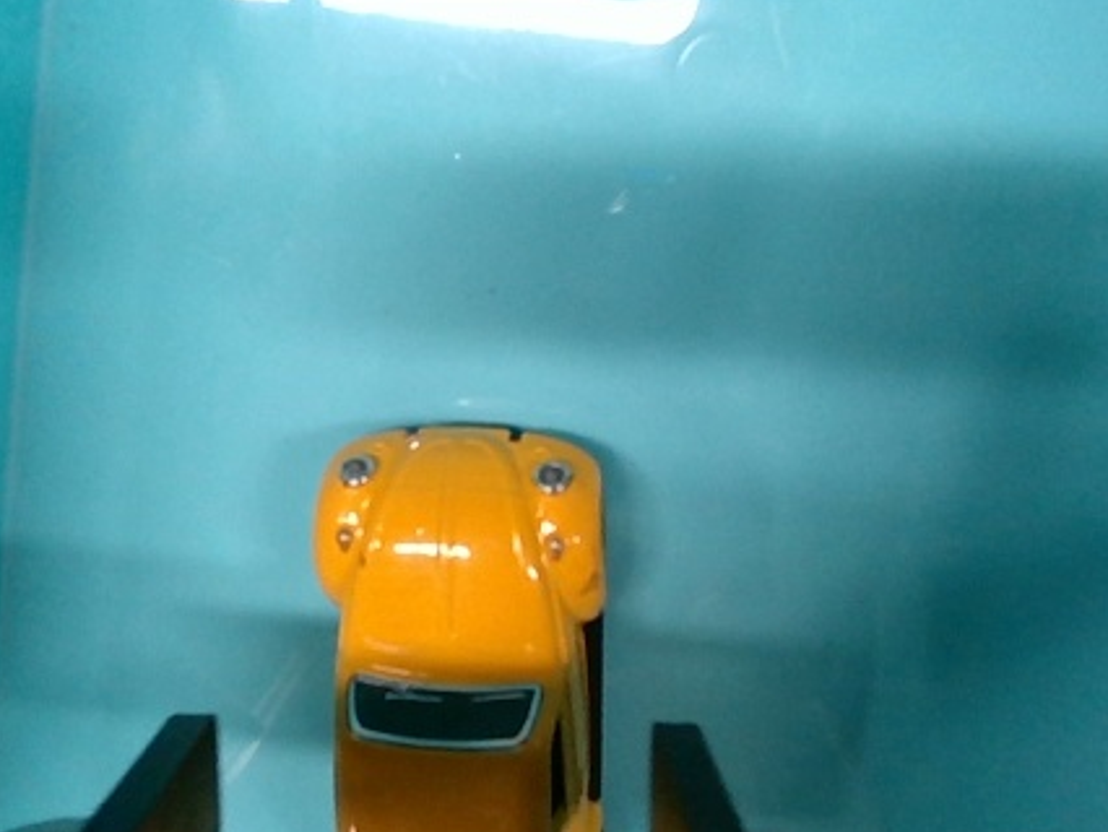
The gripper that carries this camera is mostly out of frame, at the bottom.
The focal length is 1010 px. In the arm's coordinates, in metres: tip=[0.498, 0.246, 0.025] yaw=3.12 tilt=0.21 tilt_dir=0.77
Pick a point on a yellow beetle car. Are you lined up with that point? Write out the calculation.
Yellow beetle car: pixel (456, 531)
Where the gripper would land: (433, 800)
Gap right in the picture ~ 0.005 m
Gap up in the picture ~ 0.046 m
Picture right, in the arm's axes = (cos(yaw), sin(yaw)) = (cos(3.12), sin(3.12)) = (-1.000, 0.022)
Picture up, in the arm's axes = (-sin(yaw), cos(yaw)) = (-0.022, -1.000)
Move = gap right * picture right + gap up * picture up = 0.005 * (-1.000, 0.022) + 0.046 * (-0.022, -1.000) = (-0.006, -0.046) m
Target = tip + move = (0.498, 0.246) + (-0.006, -0.046) = (0.492, 0.200) m
Distance to move = sqrt((-0.006)**2 + (-0.046)**2) = 0.046 m
Lined up (within 0.02 m)? 0.046 >= 0.02, so no
